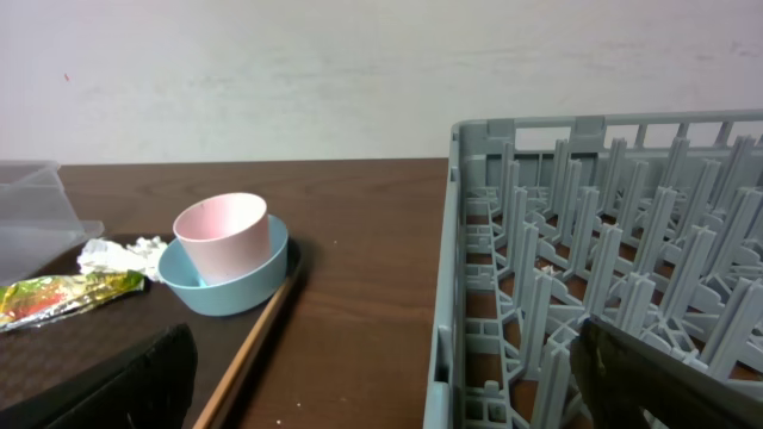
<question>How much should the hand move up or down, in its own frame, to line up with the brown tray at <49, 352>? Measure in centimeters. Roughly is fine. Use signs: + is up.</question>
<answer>-17</answer>
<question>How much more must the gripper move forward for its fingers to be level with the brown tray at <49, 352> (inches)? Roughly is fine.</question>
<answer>7</answer>
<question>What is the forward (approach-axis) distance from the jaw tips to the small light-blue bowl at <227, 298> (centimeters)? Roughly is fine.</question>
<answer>19</answer>
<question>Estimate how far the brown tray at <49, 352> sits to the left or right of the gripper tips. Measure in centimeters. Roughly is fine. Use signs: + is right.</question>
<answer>-28</answer>
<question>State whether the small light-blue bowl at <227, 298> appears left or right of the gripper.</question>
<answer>left</answer>
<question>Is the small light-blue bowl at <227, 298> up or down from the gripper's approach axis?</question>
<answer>down</answer>
